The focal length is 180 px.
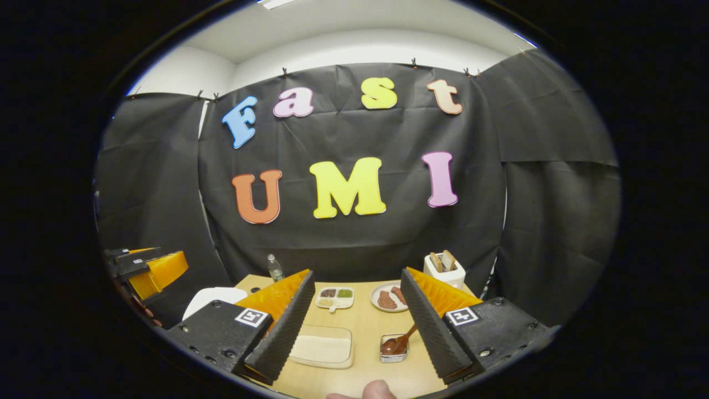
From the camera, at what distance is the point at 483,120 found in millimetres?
737

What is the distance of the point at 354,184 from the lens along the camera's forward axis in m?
0.829

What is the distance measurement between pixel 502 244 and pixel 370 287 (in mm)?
819

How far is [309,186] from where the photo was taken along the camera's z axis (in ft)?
2.714

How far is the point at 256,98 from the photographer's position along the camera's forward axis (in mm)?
731

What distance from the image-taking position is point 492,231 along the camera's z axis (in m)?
0.787

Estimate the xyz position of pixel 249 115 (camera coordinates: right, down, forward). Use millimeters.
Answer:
(-596, -564, 738)

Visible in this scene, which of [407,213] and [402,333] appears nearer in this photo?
[402,333]

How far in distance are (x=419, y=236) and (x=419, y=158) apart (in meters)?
0.438

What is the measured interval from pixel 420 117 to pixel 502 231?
2.899ft

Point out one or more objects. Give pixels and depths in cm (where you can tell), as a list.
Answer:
- rice tray (323,347)
- table (363,324): 49.1 cm
- spoon holder (394,348)

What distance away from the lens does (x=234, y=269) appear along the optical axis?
871 mm

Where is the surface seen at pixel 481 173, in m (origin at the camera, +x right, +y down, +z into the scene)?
(0.684, -0.191, 0.769)

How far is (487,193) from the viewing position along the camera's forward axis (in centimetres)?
77.2

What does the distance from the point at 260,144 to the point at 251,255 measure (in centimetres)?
69.1

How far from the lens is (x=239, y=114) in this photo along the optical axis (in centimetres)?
72.6

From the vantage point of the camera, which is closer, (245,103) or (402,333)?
(402,333)
